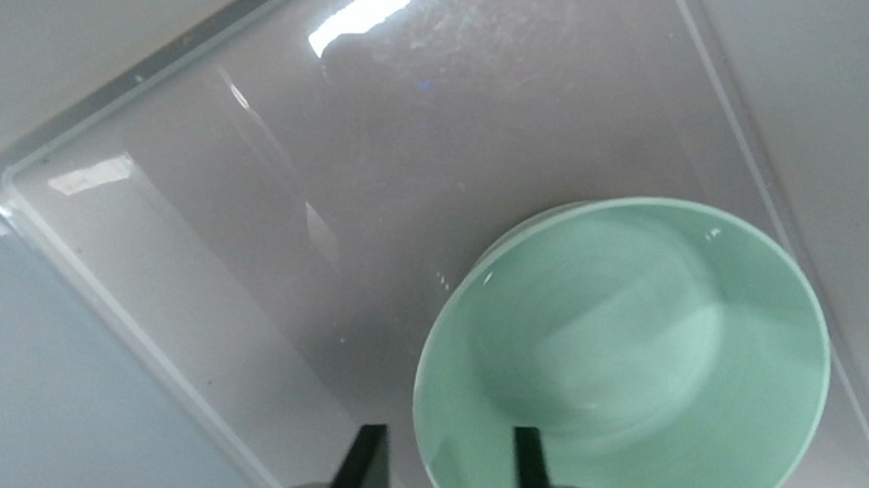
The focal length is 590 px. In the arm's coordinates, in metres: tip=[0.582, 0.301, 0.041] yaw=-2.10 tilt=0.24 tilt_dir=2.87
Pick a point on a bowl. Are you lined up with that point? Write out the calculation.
Bowl: at (633, 359)
Where the gripper would land: (449, 420)
Error right in the picture ≈ 0.067 m
Error up in the picture ≈ 0.000 m
Picture right, in the arm's axes = (cos(yaw), sin(yaw)) = (cos(-2.10), sin(-2.10)) = (-0.505, -0.863)
Picture up, in the arm's axes = (-sin(yaw), cos(yaw)) = (0.863, -0.505)
Move = error right × picture right + error up × picture up = 0.067 × (-0.505, -0.863) + 0.000 × (0.863, -0.505) = (-0.034, -0.058) m
Goal = tip + move = (0.582, 0.301) + (-0.034, -0.058) = (0.548, 0.243) m
Length of the move = √((-0.034)² + (-0.058)²) = 0.067 m
Lined up (within 0.02 m)? 0.067 ≥ 0.02, so no
